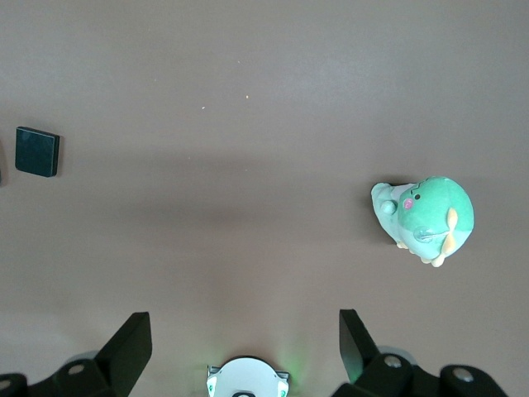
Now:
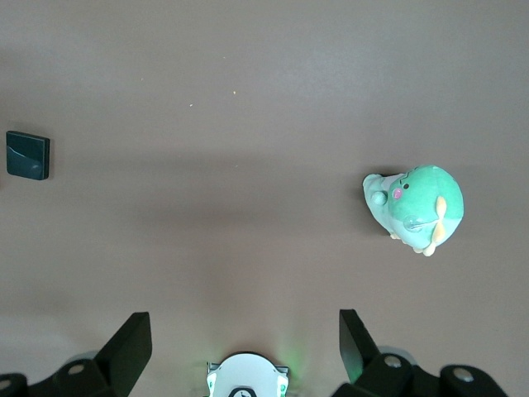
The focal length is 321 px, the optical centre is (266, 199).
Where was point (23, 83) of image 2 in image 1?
[36, 80]
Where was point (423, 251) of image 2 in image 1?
[432, 261]
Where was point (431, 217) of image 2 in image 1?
[441, 229]
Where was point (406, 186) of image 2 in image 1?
[417, 197]
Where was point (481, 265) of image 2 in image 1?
[485, 276]
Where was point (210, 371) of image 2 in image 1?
[210, 375]
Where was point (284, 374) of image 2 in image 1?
[285, 379]
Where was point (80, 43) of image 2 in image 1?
[95, 42]
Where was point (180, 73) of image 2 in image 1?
[194, 75]
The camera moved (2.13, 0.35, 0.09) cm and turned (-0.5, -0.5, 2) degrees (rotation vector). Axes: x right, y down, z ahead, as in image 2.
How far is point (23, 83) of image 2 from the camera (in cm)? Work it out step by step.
In image 1: (36, 80)
Lens distortion: small
Without the rotation = (36, 80) rotated by (0.5, 0.5, -2) degrees = (35, 86)
Disparity in x = 35 − 23 = 12 px
Pixels from centre = 35 − 266 = -231 px
Depth = (focal length × move right − pixels from centre × move ahead) ÷ disparity = (321 × 2.13 − (-231) × 0.09) ÷ 12 = (683.73 − (-20.79)) ÷ 12 = 704.52 ÷ 12 = 58.7 cm
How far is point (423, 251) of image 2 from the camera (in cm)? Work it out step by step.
In image 1: (432, 261)
Lens distortion: small
Without the rotation = (432, 261) rotated by (0.5, 0.5, -2) degrees = (437, 252)
Disparity in x = 437 − 423 = 14 px
Pixels from centre = 437 − 266 = 171 px
Depth = (focal length × move right − pixels from centre × move ahead) ÷ disparity = (321 × 2.13 − 171 × 0.09) ÷ 14 = (683.73 − 15.39) ÷ 14 = 668.34 ÷ 14 = 47.7 cm
